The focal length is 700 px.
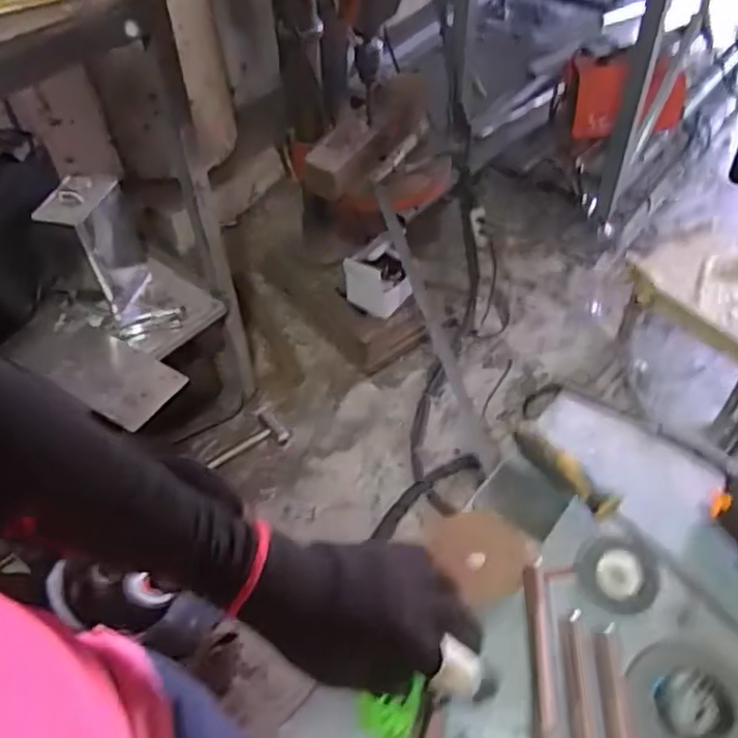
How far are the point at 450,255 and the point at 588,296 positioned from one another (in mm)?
429

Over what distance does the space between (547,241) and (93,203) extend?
1488 millimetres

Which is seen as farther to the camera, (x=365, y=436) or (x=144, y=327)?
(x=365, y=436)

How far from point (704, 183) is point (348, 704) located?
2544 mm

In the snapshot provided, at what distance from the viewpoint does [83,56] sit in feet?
3.493

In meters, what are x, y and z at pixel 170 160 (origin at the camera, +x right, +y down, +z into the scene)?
(-0.600, -0.629, 2.126)

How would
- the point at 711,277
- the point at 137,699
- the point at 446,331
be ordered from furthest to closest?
the point at 446,331 > the point at 711,277 > the point at 137,699

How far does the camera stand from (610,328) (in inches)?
81.51

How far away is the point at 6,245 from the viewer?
138.6cm

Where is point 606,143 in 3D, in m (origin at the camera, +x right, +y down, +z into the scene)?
(0.766, -0.729, 2.250)

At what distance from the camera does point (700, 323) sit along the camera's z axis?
1.719m

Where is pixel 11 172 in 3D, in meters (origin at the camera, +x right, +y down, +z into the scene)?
(-0.712, -0.393, 1.411)

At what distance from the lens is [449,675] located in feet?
1.601

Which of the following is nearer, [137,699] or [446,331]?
[137,699]

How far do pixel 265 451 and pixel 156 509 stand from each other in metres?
1.324

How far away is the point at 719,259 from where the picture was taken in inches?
69.86

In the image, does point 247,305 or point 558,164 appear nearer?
point 247,305

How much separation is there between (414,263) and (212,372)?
0.670m

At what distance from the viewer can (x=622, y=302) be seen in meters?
2.063

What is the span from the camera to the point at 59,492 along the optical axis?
0.433 m

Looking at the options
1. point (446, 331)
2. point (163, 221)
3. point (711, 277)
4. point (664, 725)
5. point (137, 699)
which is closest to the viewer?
point (137, 699)

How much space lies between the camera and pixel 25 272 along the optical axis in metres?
1.437

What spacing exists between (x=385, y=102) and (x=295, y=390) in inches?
30.88
